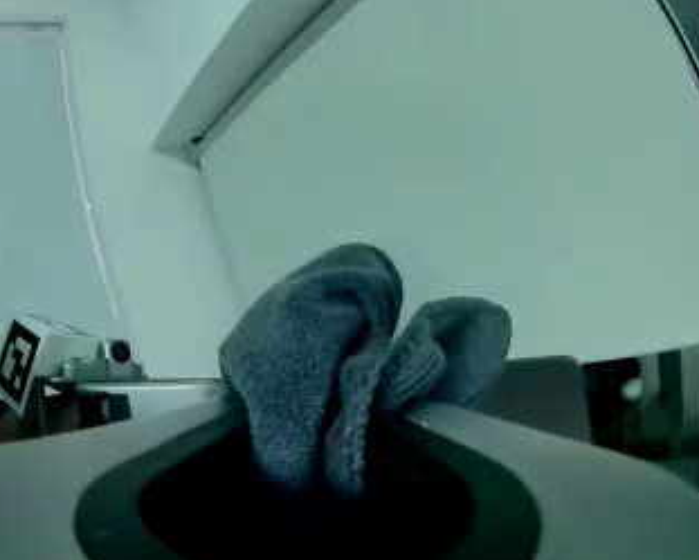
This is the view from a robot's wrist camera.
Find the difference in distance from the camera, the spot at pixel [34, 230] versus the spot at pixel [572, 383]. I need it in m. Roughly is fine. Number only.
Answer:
0.35
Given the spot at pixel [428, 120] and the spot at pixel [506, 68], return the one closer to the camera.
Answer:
spot at pixel [506, 68]
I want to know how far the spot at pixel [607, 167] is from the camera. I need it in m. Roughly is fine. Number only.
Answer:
0.40
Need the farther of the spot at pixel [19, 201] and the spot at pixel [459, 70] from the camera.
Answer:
spot at pixel [19, 201]
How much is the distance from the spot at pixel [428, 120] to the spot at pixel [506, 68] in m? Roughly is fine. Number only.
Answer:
0.16
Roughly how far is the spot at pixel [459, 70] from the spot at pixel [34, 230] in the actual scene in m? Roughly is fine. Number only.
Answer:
1.13
